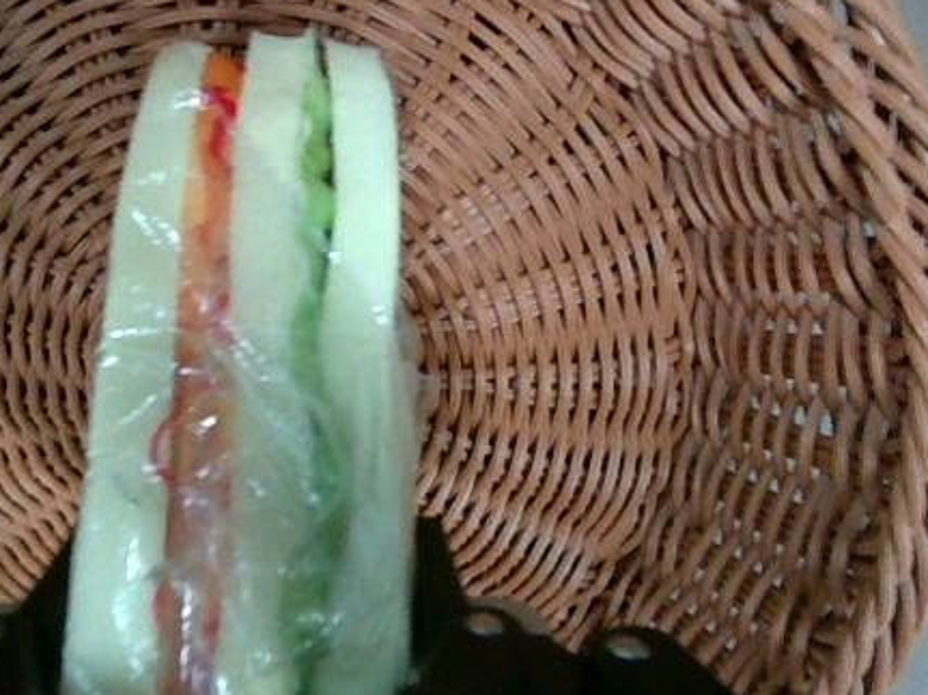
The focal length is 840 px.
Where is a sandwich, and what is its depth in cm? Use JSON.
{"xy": [242, 592], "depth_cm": 11.9}
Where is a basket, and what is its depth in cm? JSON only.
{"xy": [696, 298], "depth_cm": 19.5}
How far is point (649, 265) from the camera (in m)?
0.190
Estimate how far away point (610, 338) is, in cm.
19.4
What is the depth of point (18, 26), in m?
0.185
